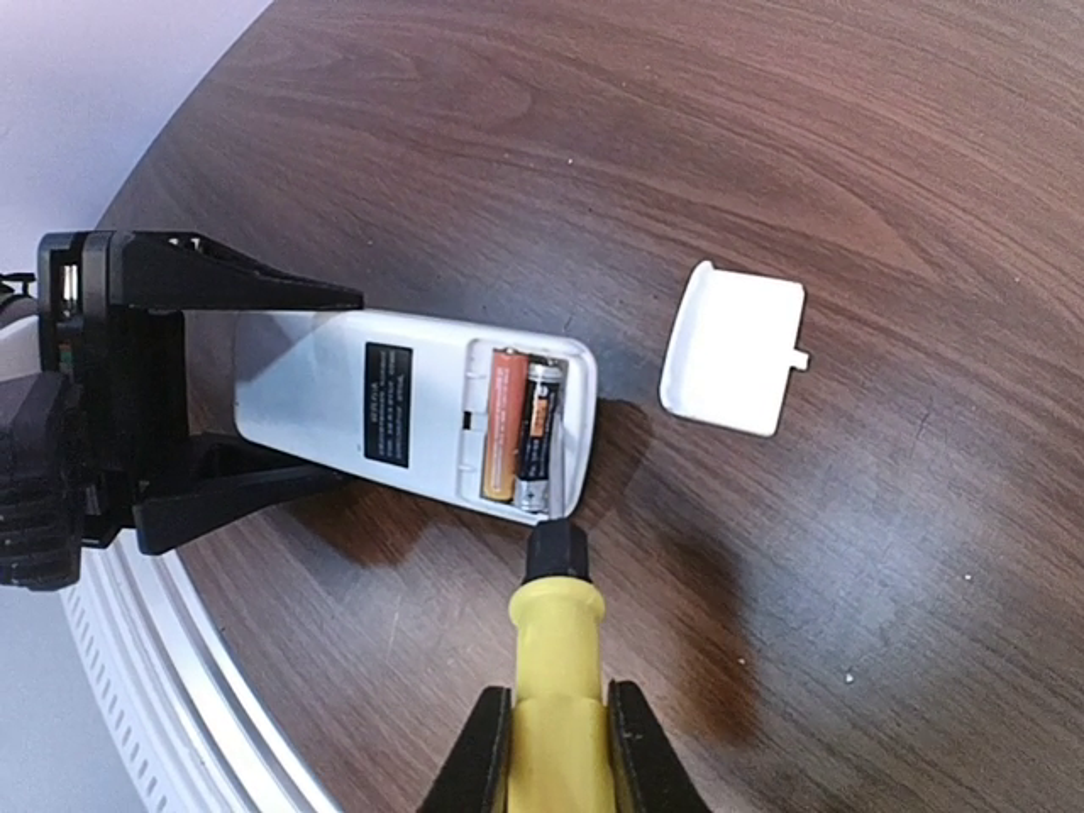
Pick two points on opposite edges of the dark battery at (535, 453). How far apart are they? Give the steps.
Physical size: about 4.2 cm
Endpoints: (529, 510), (546, 364)
Apparent size = sqrt((546 - 529)^2 + (510 - 364)^2) = 147 px
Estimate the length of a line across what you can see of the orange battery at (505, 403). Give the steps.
Physical size: about 4.3 cm
Endpoints: (497, 500), (511, 350)
Apparent size = sqrt((511 - 497)^2 + (500 - 350)^2) = 151 px
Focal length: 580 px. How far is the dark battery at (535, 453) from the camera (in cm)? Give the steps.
Depth = focal length * physical size / apparent size = 580 * 4.2 / 147 = 16.6 cm
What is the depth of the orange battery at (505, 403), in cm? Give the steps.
Depth = focal length * physical size / apparent size = 580 * 4.3 / 151 = 16.5 cm
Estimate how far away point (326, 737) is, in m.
0.178
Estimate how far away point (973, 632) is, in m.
0.117
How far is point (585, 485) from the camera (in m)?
0.172
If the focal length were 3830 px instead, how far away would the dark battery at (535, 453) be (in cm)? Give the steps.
Depth = focal length * physical size / apparent size = 3830 * 4.2 / 147 = 109.4 cm
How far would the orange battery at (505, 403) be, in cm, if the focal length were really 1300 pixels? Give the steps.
Depth = focal length * physical size / apparent size = 1300 * 4.3 / 151 = 37.0 cm
